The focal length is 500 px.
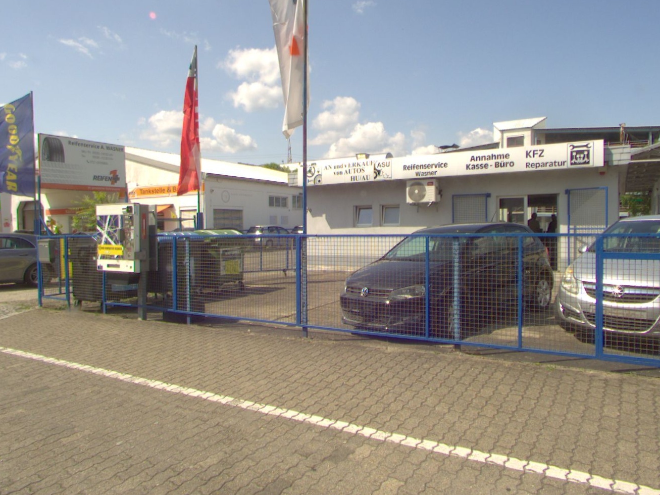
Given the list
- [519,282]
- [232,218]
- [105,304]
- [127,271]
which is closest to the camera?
[519,282]

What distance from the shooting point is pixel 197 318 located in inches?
311

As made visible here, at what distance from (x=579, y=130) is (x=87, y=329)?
75785 mm

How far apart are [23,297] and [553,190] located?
13207mm

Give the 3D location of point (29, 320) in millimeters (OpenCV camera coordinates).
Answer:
(-4801, 1126, 7868)

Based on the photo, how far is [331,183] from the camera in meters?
16.1

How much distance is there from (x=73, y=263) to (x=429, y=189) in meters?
9.58

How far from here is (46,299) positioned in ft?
34.5

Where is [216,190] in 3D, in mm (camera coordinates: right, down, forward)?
(-7056, -3407, 30656)

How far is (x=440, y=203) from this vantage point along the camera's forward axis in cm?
1495

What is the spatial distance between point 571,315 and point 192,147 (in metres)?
9.87

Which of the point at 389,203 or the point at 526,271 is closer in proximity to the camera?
the point at 526,271

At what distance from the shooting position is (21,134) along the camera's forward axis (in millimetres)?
16853

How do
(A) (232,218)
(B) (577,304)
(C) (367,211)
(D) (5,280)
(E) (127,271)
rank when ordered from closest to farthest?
(B) (577,304), (E) (127,271), (D) (5,280), (C) (367,211), (A) (232,218)

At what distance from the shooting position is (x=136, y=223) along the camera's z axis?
7.50 m

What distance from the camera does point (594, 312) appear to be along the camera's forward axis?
498cm

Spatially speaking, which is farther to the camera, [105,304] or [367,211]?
[367,211]

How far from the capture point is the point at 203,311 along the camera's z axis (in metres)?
7.94

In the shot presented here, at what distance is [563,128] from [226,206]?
5760 centimetres

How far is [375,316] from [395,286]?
0.81 meters

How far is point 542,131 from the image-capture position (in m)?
72.4

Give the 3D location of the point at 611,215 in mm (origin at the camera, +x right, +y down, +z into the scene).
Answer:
(7164, -785, 12703)

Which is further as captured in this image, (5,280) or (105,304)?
(5,280)
